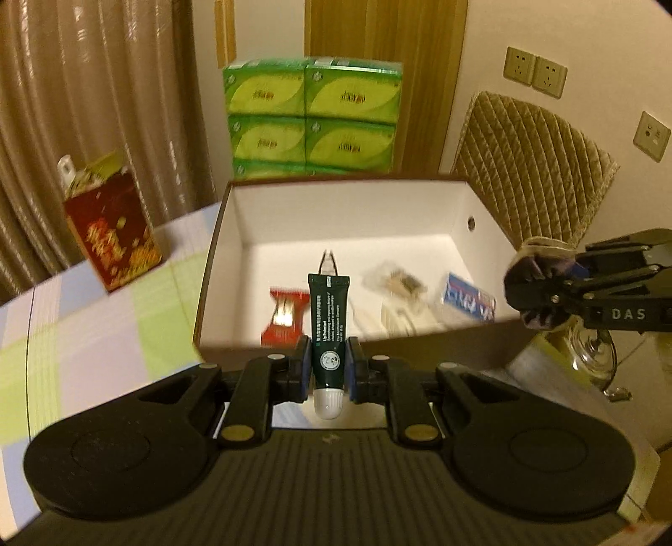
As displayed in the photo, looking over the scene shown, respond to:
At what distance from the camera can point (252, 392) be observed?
7.8cm

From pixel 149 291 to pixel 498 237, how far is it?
476mm

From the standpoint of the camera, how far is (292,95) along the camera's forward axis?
396 mm

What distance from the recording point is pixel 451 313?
1.136ft

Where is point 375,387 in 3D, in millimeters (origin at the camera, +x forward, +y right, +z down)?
(95, 14, 38)

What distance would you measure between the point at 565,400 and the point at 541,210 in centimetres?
51.5

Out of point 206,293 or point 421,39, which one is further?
point 421,39

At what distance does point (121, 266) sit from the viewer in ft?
1.211

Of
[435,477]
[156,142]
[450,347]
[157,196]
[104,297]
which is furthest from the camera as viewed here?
[157,196]

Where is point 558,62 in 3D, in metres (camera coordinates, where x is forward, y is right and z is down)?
(0.471, 0.538, -0.492)

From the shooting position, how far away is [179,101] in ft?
3.333

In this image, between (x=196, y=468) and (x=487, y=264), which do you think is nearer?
(x=196, y=468)

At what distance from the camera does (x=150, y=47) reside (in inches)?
31.15

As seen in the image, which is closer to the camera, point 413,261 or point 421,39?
point 413,261

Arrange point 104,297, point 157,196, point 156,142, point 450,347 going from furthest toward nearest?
point 157,196, point 156,142, point 104,297, point 450,347

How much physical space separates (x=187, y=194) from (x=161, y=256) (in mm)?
1041

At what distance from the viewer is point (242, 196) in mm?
397

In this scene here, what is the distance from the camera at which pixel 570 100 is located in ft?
1.637

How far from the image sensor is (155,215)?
1.266 m

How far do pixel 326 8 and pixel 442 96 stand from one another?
45.9 cm

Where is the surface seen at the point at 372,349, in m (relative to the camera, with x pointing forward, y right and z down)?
(0.235, 0.031, 0.062)

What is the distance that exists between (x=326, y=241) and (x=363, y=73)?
252 mm

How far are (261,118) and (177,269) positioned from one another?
0.259 meters
